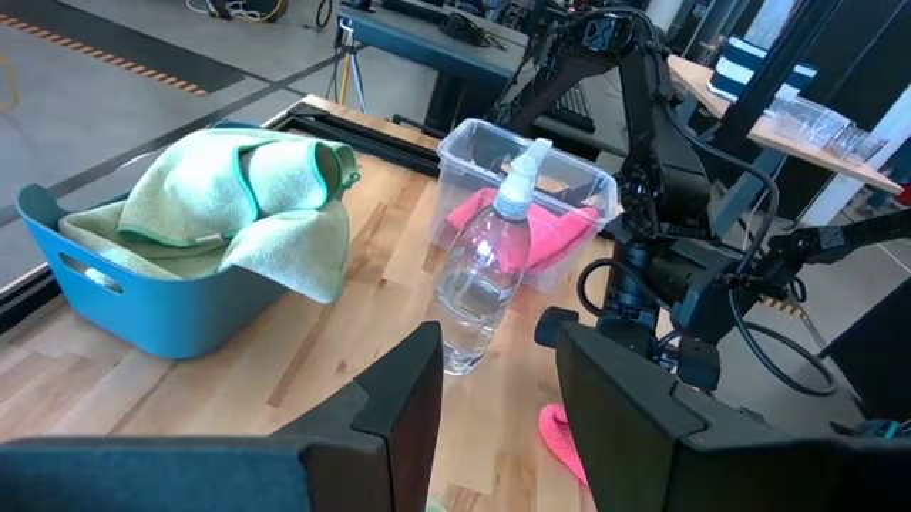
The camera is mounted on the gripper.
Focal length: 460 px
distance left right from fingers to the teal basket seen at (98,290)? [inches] 12.1 to the left
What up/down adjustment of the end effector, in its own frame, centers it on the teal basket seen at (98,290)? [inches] 3.8 down
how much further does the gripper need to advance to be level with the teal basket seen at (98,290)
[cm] 24.7
